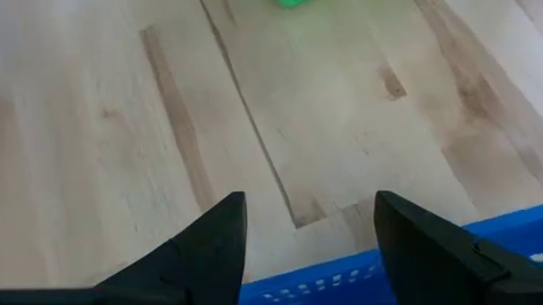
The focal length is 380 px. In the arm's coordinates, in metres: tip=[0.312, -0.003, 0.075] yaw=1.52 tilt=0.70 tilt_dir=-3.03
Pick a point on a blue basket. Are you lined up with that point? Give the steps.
Blue basket: at (353, 298)
Where the gripper would land if it went straight down: (327, 241)
Offset right in the picture ≈ 0.011 m
Offset up in the picture ≈ -0.026 m
Picture right, in the arm's axes = (cos(yaw), sin(yaw)) = (cos(1.52), sin(1.52)) = (0.051, 0.999)
Picture up, in the arm's axes = (-sin(yaw), cos(yaw)) = (-0.999, 0.051)
Move = offset right × picture right + offset up × picture up = 0.011 × (0.051, 0.999) + (-0.026) × (-0.999, 0.051) = (0.027, 0.010) m
Goal = tip + move = (0.312, -0.003) + (0.027, 0.010) = (0.339, 0.007) m
Length of the move = √(0.027² + 0.010²) = 0.029 m
Lined up (within 0.02 m)? 0.029 ≥ 0.02, so no
